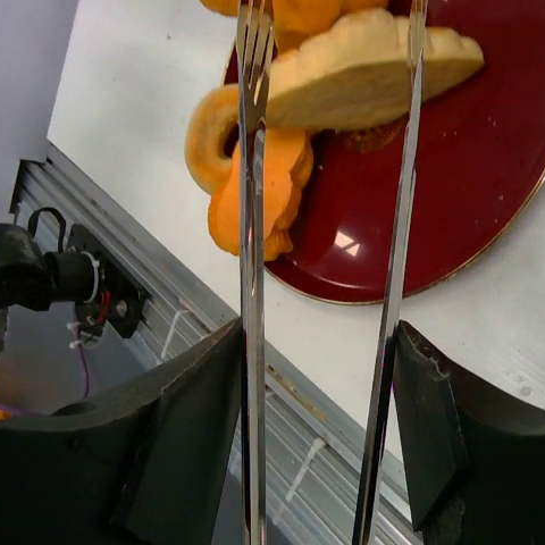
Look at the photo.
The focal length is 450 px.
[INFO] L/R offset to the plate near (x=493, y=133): Right: 10.5 centimetres
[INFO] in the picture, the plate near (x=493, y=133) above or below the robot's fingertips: Above
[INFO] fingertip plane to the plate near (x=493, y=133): 17.4 centimetres
